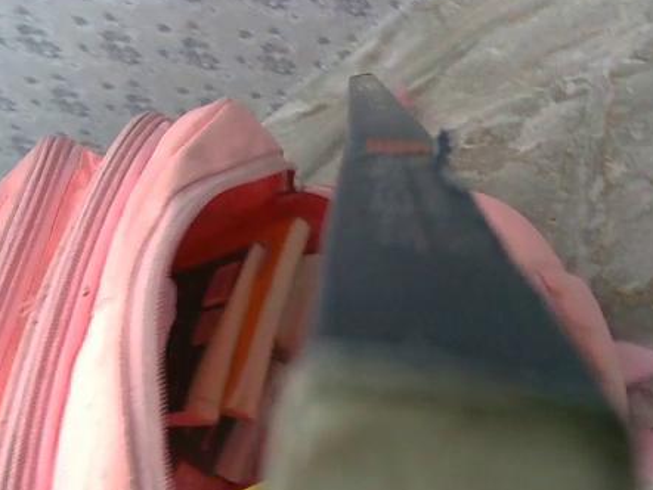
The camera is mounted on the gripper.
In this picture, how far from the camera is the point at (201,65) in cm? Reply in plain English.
The camera depth at the point at (201,65) is 68.7 cm.
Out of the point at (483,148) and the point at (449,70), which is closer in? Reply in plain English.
Weighing the point at (483,148) against the point at (449,70) for camera distance, the nearer is the point at (483,148).
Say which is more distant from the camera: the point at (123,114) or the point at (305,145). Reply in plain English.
Ranking the point at (123,114) and the point at (305,145) by depth, the farther comes out as the point at (123,114).
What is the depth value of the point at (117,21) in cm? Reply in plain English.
From the lens, the point at (117,21) is about 64.4 cm away.
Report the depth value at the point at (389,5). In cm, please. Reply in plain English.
By my estimate, the point at (389,5) is 61.6 cm from the camera.
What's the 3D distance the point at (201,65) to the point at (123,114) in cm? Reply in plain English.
The point at (123,114) lies at a distance from the point at (201,65) of about 13.5 cm.
